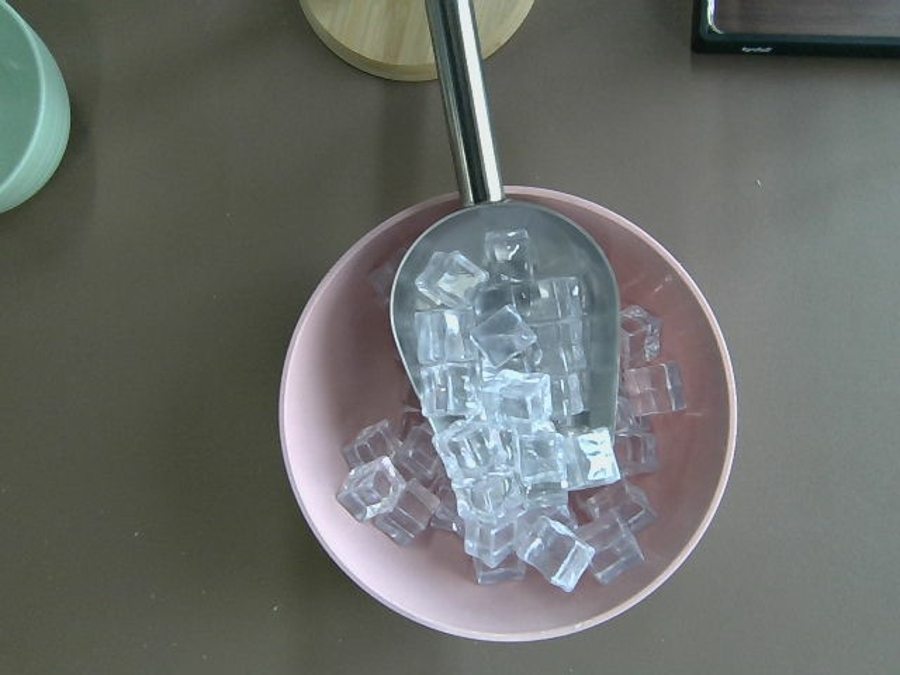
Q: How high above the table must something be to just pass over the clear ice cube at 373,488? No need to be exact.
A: Approx. 7 cm.
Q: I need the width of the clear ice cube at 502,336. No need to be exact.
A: Approx. 2 cm.
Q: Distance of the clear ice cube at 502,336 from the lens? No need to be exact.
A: Approx. 29 cm.
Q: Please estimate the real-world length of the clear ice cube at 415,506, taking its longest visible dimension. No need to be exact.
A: Approx. 3 cm.
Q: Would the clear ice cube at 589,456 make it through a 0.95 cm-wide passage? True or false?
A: False.
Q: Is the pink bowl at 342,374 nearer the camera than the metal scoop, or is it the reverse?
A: The metal scoop.
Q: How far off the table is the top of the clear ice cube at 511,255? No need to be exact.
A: Approx. 9 cm.
